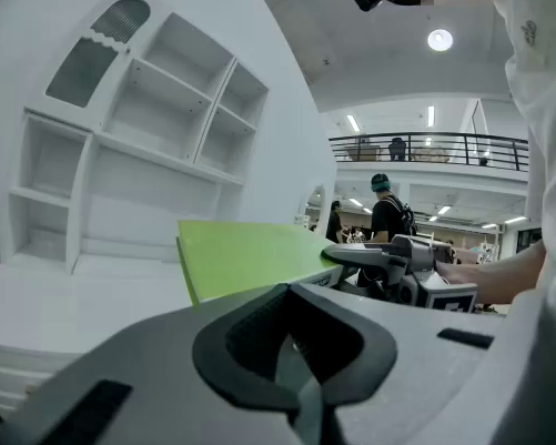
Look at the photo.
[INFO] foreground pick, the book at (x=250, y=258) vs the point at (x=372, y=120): book at (x=250, y=258)
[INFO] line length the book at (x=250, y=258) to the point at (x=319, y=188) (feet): 6.0
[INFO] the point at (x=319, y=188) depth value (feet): 6.2
